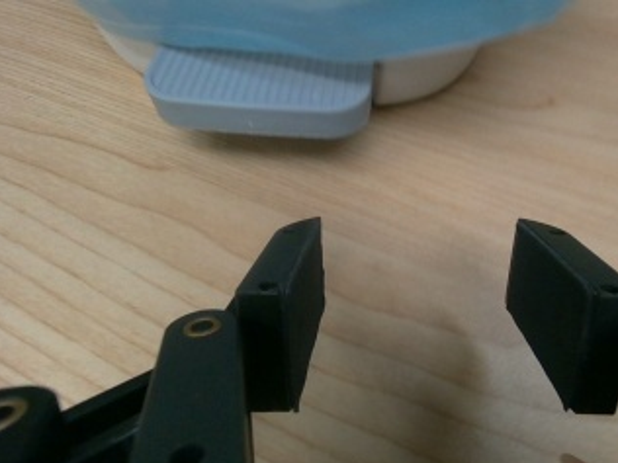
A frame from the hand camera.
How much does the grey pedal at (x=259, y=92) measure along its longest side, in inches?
around 2.5 inches
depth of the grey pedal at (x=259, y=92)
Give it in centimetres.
around 12.2 centimetres
